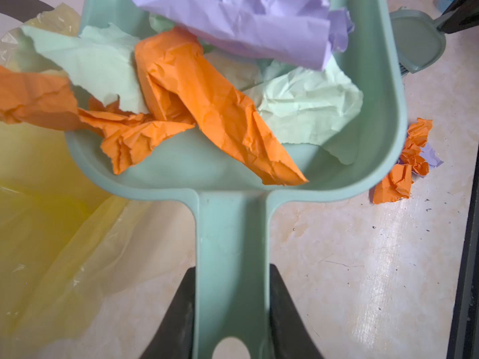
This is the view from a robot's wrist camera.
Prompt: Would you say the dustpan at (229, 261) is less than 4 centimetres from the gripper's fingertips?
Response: Yes

